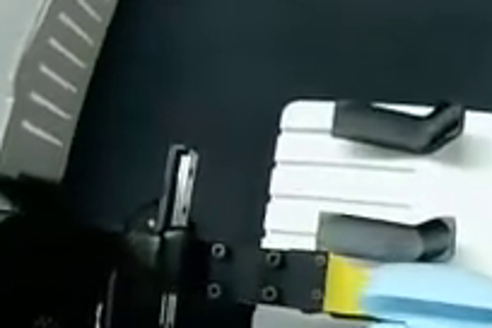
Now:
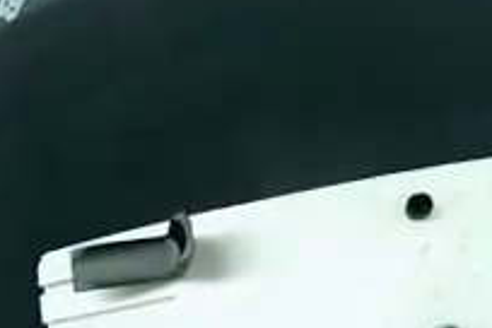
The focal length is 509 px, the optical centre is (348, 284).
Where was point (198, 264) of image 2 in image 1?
[449, 148]
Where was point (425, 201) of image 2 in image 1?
out of view
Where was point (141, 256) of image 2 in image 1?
[398, 126]
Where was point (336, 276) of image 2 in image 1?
out of view
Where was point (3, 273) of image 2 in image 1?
[237, 109]
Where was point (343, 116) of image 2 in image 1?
out of view
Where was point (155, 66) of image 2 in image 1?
out of view
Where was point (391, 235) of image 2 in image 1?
out of view
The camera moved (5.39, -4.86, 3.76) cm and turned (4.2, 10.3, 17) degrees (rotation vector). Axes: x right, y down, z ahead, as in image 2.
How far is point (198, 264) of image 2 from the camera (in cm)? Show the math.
Same point in image 1: (449, 148)
Lens distortion: too large to triangulate
Estimated depth ~ 23.5 cm
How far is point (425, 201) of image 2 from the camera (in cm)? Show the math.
Same point in image 1: out of view, so can't triangulate
Estimated depth ~ 22.6 cm
